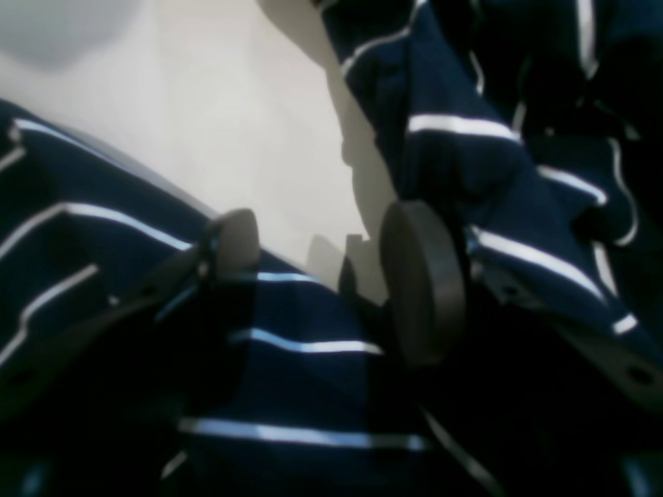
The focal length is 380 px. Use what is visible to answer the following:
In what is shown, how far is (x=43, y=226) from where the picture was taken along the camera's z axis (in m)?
0.144

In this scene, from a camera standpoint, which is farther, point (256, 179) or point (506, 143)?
point (256, 179)

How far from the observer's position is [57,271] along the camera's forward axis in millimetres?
146

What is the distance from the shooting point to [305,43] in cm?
14.2

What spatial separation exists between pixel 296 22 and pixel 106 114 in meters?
0.083

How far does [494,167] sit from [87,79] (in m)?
0.156

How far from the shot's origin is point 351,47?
0.129 meters

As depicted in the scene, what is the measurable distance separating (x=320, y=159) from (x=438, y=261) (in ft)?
0.254

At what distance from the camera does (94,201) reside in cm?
12.6

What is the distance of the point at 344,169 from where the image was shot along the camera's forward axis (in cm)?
14.5

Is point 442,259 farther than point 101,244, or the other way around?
point 101,244

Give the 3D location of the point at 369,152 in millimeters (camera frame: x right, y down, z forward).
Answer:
(15, -37, 144)

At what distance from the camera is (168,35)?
146 millimetres

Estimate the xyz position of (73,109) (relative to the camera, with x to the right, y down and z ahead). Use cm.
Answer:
(-10.4, -5.6, 15.1)

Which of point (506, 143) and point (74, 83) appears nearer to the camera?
point (506, 143)

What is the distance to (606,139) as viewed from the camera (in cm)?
12.4

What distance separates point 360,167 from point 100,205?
92 millimetres

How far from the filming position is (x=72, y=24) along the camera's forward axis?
0.148 meters

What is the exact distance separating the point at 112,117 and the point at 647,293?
208 mm

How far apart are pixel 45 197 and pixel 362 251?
12.1cm

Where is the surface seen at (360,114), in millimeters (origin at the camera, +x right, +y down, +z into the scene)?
(11, -51, 142)
